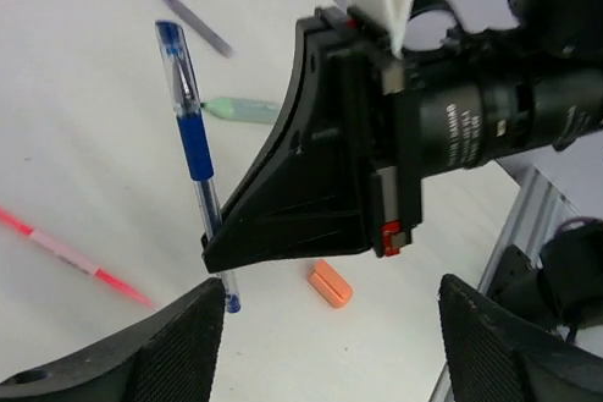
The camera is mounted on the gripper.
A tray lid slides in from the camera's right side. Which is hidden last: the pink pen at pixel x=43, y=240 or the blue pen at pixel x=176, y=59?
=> the pink pen
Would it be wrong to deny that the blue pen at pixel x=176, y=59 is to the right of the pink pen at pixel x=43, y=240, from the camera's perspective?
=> yes
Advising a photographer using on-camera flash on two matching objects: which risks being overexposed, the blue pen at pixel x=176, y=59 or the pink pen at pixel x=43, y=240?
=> the blue pen
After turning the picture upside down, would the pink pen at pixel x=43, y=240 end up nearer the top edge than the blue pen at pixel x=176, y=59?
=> yes
